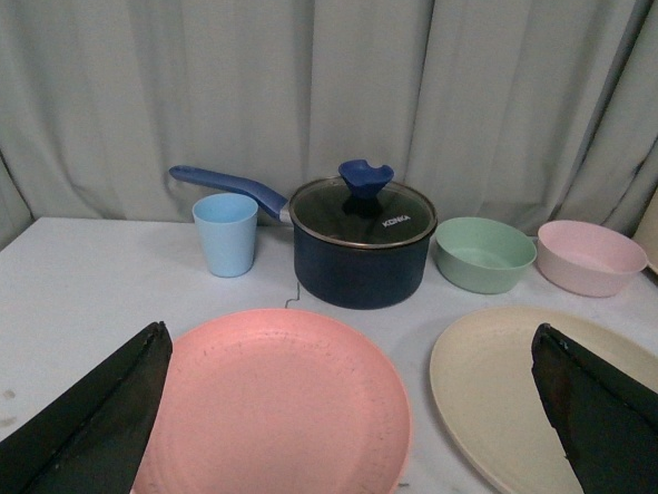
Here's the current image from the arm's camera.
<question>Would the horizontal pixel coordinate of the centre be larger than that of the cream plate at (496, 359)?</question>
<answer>no</answer>
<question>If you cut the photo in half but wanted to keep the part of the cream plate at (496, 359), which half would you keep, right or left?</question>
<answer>right</answer>
